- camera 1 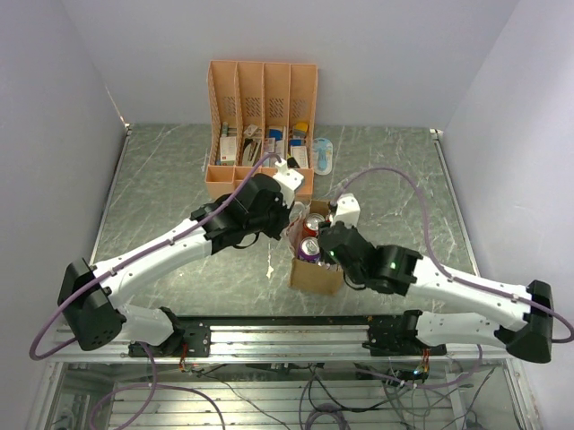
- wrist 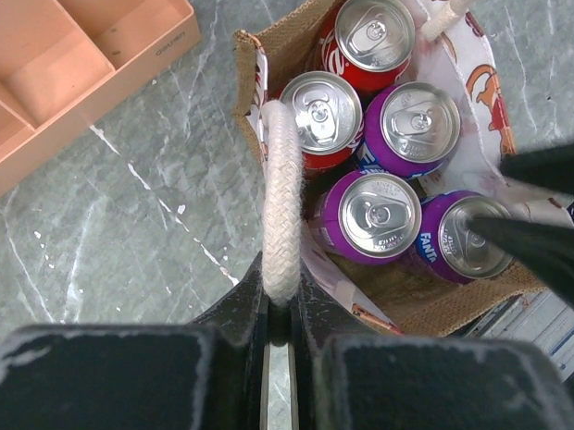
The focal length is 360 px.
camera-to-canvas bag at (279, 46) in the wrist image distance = 21 cm
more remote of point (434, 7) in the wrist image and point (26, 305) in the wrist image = Point (26, 305) in the wrist image
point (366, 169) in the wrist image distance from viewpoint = 25 cm
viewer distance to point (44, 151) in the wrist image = 31 cm
